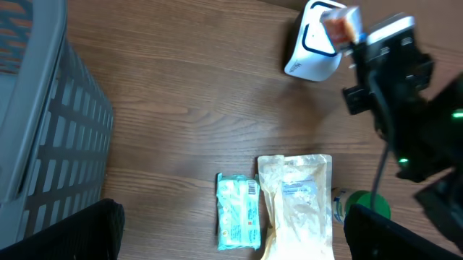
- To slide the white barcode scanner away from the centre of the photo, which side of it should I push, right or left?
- Left
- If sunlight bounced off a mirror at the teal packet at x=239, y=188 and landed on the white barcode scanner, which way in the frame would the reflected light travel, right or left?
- Right
